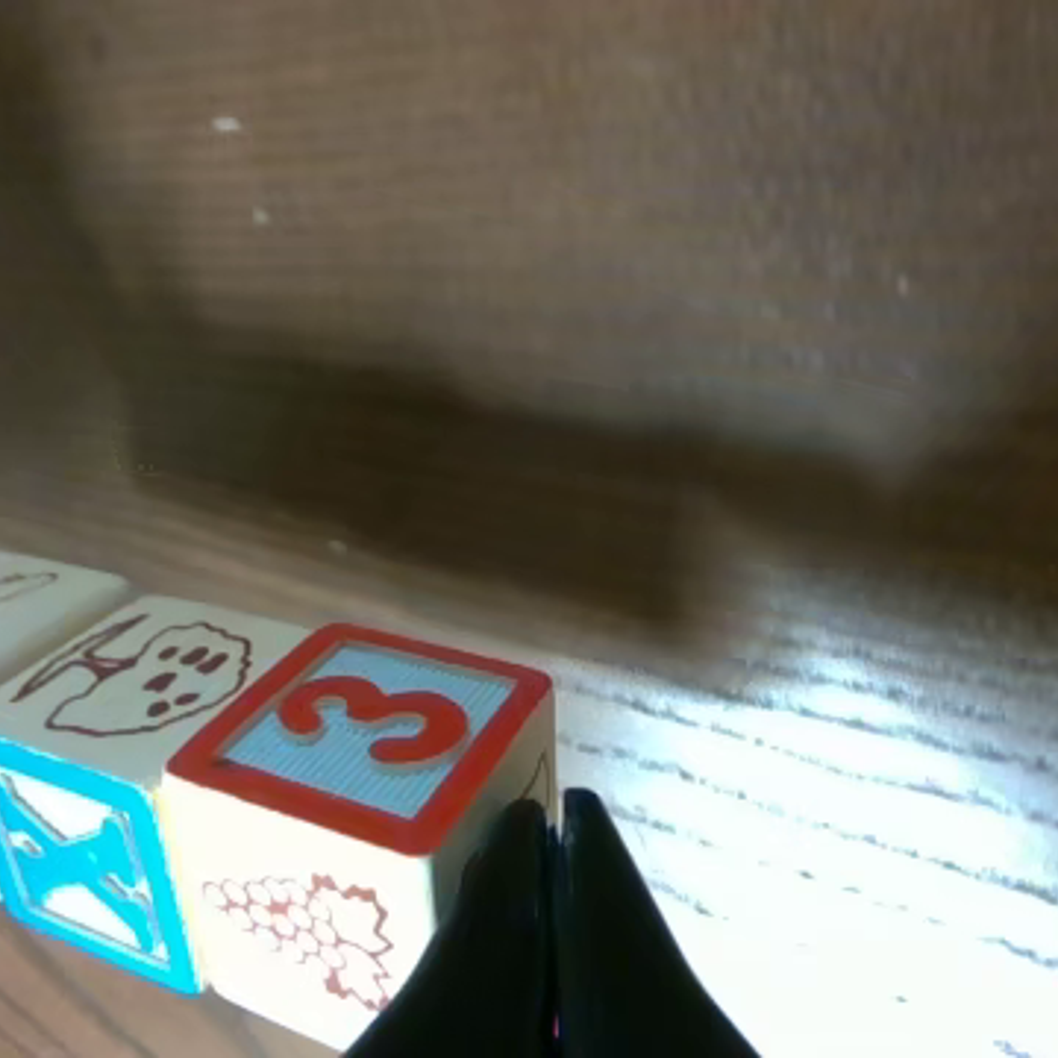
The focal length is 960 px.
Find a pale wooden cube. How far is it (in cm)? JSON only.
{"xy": [342, 783], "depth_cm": 9.1}
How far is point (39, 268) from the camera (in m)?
0.196
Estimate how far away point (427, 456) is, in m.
0.153
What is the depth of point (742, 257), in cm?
12.4
